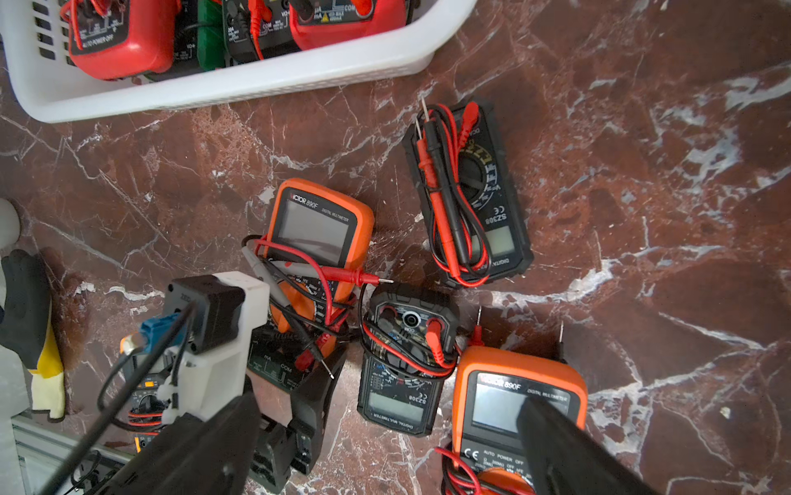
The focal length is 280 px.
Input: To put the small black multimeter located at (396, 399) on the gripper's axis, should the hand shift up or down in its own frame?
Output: down
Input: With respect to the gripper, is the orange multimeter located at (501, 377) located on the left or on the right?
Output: right
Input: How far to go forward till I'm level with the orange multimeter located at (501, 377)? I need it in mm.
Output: 70
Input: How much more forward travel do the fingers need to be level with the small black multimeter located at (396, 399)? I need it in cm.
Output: 8.7
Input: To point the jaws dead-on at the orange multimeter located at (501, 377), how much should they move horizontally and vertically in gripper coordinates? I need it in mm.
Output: right 77; down 69
